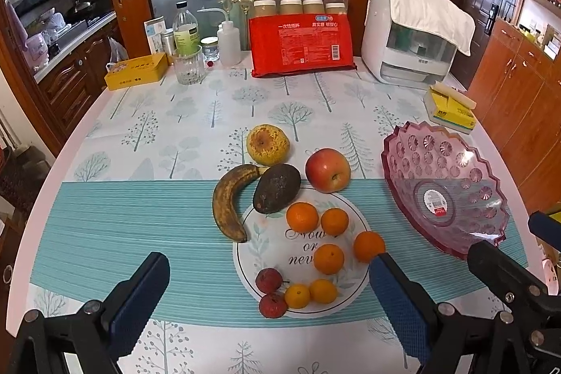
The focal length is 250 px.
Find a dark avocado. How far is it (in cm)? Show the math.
Position in the image: (277, 189)
Endpoints: (266, 214), (288, 164)
Apparent size = √((288 − 266)² + (214 − 164)²) = 55 px
Real size ≈ 8.0 cm
Depth = focal length × real size ÷ apparent size = 250 × 8.0 ÷ 55 = 36.4 cm
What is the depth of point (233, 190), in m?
0.364
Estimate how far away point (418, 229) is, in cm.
27.7
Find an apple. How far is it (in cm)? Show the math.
Position in the image: (328, 170)
Endpoints: (314, 152), (341, 190)
Apparent size = √((341 − 314)² + (190 − 152)²) = 47 px
Real size ≈ 7.0 cm
Depth = focal length × real size ÷ apparent size = 250 × 7.0 ÷ 47 = 37.2 cm
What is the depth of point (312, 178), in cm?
36.9
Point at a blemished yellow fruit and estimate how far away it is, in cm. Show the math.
Position in the image: (268, 145)
Endpoints: (245, 145), (290, 145)
Apparent size = 290 − 245 = 45 px
Real size ≈ 7.2 cm
Depth = focal length × real size ÷ apparent size = 250 × 7.2 ÷ 45 = 40.0 cm
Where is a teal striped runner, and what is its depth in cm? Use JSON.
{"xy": [126, 235], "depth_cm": 34.5}
